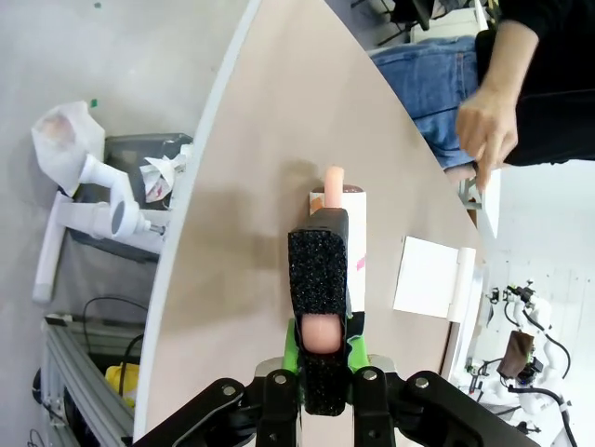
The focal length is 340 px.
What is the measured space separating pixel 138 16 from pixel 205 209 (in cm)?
110.9

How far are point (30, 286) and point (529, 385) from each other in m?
1.61

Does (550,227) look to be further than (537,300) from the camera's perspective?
Yes

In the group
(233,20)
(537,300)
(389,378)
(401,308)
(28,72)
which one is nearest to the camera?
(389,378)

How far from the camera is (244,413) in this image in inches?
3.56

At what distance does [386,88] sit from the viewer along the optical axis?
0.38 m

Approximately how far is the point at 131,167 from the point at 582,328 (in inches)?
166.40

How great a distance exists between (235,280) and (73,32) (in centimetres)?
103.5

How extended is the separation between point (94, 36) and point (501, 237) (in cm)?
426.9

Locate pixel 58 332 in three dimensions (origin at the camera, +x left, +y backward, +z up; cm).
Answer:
(58.8, -65.4, -25.6)

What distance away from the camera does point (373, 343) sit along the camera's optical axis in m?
0.40

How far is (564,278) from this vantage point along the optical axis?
9.706 feet

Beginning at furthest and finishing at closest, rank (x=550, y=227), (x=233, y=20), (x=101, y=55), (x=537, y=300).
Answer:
1. (x=550, y=227)
2. (x=537, y=300)
3. (x=233, y=20)
4. (x=101, y=55)

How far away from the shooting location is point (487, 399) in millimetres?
1967

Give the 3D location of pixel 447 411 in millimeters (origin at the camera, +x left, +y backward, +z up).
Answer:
(-42, -78, -51)

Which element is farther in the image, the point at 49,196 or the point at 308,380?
the point at 49,196

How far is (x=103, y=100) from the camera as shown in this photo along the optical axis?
0.86m

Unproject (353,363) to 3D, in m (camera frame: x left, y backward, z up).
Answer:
(-0.019, -0.110, -0.047)

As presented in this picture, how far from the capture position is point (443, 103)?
2.149 feet

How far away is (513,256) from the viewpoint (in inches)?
136.26

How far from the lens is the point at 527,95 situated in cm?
55.8

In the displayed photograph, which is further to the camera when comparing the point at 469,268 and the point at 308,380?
the point at 469,268

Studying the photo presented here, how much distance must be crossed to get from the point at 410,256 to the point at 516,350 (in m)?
0.74
